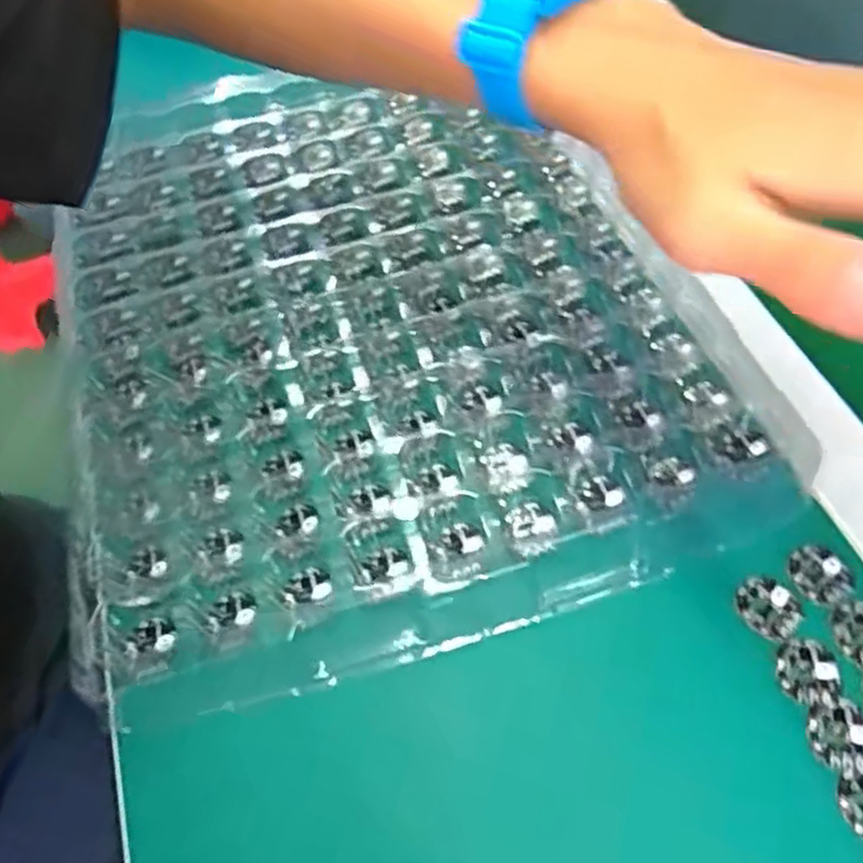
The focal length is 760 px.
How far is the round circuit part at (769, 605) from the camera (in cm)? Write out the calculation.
Edge pixels: (737, 588), (798, 629)
Physical size ≈ 2.8 cm
Size in the image = sqrt((798 - 737)^2 + (629 - 588)^2) = 73 px
Distance = focal length * physical size / size in the image = 760 * 2.8 / 73 = 29.2 cm
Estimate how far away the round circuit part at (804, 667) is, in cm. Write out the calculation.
Edge pixels: (804, 637), (804, 704)
Physical size ≈ 2.5 cm
Size in the image = 704 - 637 = 67 px
Distance = focal length * physical size / size in the image = 760 * 2.5 / 67 = 28.4 cm
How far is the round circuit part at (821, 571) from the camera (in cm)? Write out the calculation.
Edge pixels: (795, 549), (845, 600)
Physical size ≈ 2.8 cm
Size in the image = sqrt((845 - 795)^2 + (600 - 549)^2) = 71 px
Distance = focal length * physical size / size in the image = 760 * 2.8 / 71 = 30.0 cm
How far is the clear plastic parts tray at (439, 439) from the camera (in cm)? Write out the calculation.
Edge pixels: (76, 439), (813, 439)
Physical size ≈ 37.0 cm
Size in the image = 813 - 76 = 737 px
Distance = focal length * physical size / size in the image = 760 * 37.0 / 737 = 38.2 cm
